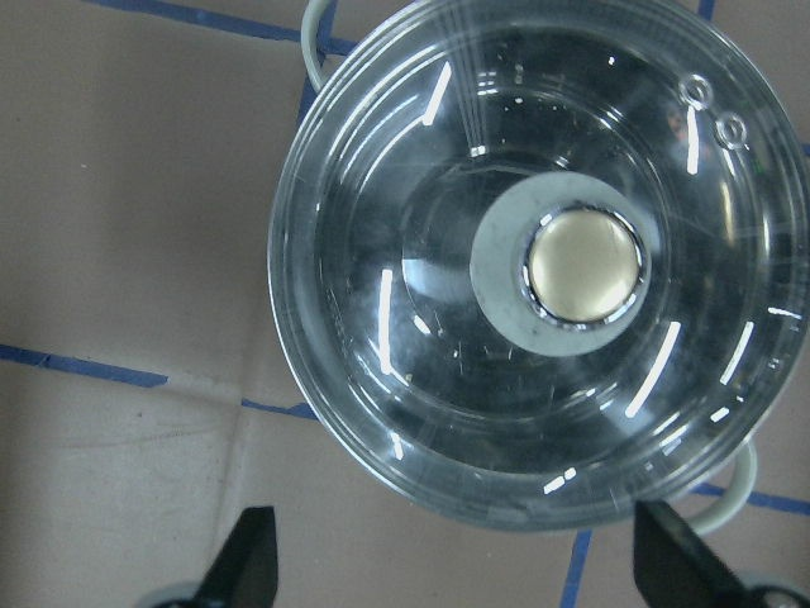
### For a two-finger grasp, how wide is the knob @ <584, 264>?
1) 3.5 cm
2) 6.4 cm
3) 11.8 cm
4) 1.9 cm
2)

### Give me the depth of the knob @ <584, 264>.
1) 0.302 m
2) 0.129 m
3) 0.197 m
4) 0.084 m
3)

